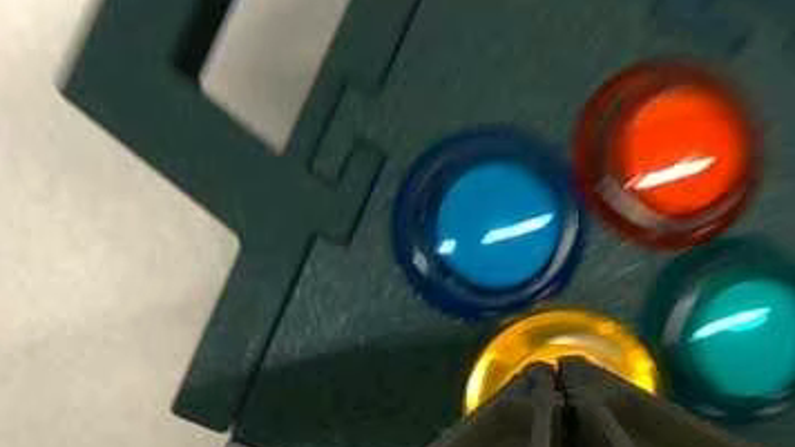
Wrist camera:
<question>open gripper how much for the blue button near [499, 211], in centimetres? Round it.</question>
<answer>Approx. 2 cm</answer>
<question>Need depth of the yellow button near [557, 334] from the camera. In centimetres, please. Round it.</question>
<answer>Approx. 16 cm</answer>
<question>Work out how far the yellow button near [557, 334] is from the teal button near [749, 340]. In centimetres, please. Round it.</question>
<answer>Approx. 3 cm</answer>
